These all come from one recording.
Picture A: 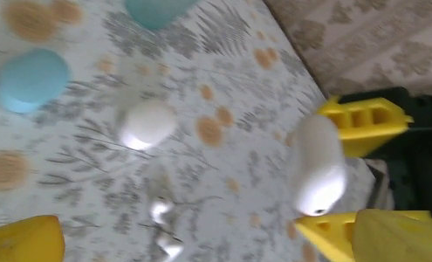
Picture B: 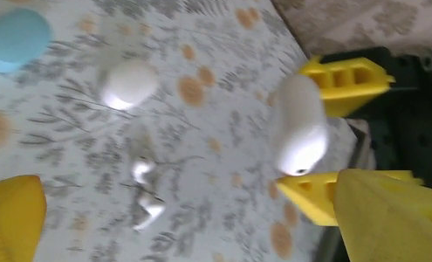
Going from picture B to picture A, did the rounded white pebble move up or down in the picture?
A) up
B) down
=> B
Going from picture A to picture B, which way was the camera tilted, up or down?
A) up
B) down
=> B
